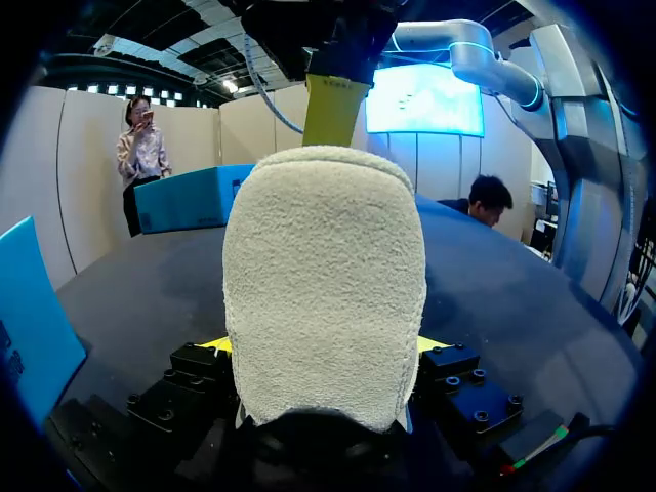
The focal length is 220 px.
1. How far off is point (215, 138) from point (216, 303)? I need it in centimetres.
Roughly 293.1 centimetres.
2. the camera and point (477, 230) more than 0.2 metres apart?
yep
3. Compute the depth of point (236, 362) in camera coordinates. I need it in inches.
Maybe 2.1 inches.
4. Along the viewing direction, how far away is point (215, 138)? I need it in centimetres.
The camera is 231.0 centimetres from point (215, 138).
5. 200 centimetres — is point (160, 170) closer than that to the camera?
yep
